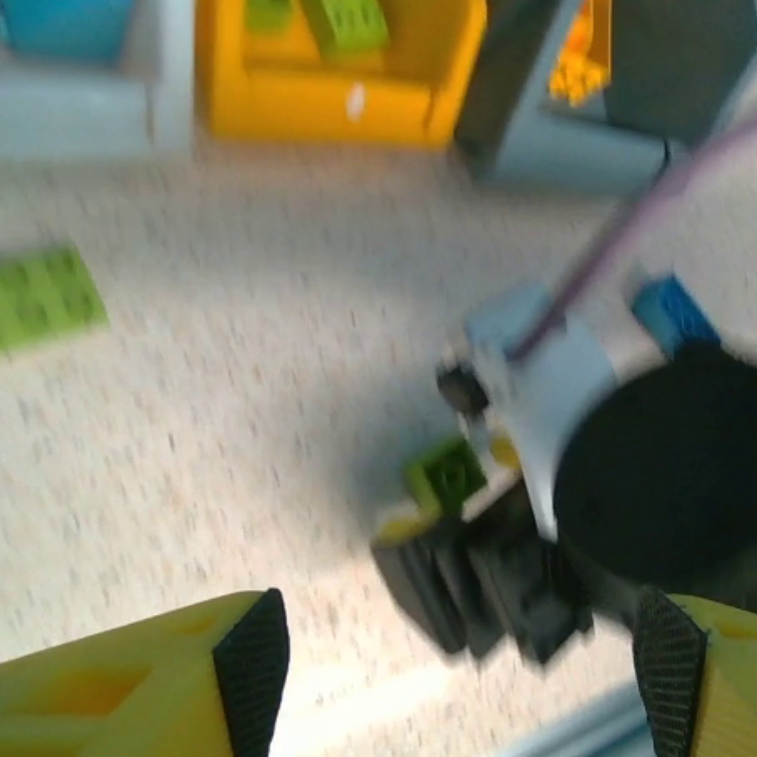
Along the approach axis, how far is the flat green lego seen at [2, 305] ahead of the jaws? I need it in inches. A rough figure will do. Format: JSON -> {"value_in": 6}
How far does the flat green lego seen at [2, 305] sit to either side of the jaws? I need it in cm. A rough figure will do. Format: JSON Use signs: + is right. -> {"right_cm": -17}
